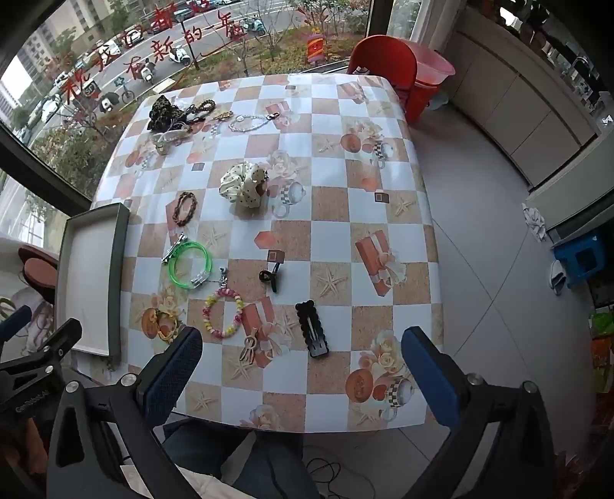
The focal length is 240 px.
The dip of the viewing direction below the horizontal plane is 72°.
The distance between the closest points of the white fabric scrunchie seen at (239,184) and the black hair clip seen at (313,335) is 6.5 inches.
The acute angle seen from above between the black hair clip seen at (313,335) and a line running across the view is 72°.
